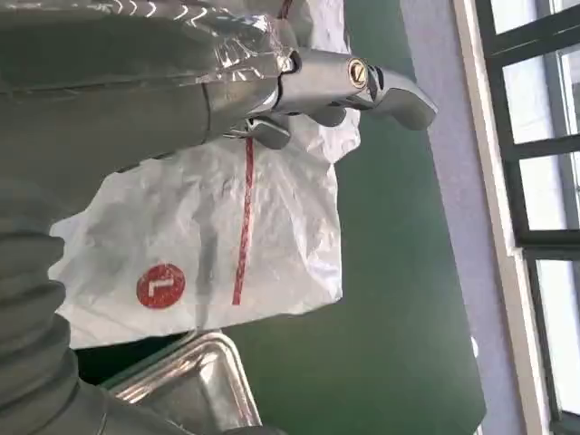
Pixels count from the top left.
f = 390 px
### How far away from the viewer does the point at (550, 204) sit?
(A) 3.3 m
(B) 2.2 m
(B) 2.2 m

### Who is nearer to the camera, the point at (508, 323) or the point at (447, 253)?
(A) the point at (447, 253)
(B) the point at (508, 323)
(A) the point at (447, 253)

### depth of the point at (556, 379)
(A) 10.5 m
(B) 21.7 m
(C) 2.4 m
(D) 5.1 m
(C) 2.4 m

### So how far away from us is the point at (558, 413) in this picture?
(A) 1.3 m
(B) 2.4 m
(B) 2.4 m

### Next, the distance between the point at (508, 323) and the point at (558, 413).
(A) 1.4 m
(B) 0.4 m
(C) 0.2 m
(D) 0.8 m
(D) 0.8 m

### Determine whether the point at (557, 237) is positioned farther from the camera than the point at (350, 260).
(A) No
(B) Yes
(B) Yes

